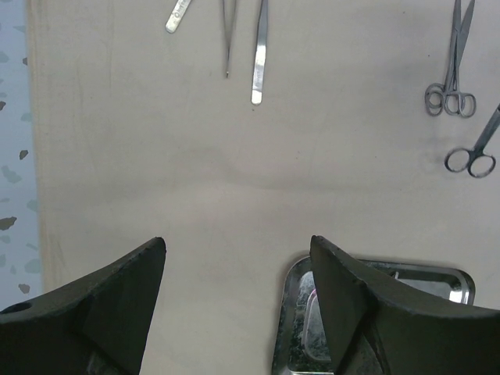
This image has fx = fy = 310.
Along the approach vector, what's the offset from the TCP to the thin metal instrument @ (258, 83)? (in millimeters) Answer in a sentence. Only counting the approach direction, the thin metal instrument @ (258, 83) is forward of the fingertip plane by 210 millimeters.
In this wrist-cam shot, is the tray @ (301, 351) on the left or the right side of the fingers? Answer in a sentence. To center on the tray @ (301, 351), the arm must translate right.
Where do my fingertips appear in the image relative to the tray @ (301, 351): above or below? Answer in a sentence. The fingertips appear above the tray @ (301, 351) in the image.
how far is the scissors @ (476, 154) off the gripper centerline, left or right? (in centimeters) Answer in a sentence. The side offset from the fingertips to the scissors @ (476, 154) works out to 28 centimeters to the right.
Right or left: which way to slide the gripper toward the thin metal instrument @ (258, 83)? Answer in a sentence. From the hand's current position, the thin metal instrument @ (258, 83) is to the right.
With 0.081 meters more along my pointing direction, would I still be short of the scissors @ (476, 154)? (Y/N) Y
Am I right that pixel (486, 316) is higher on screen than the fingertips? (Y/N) N.
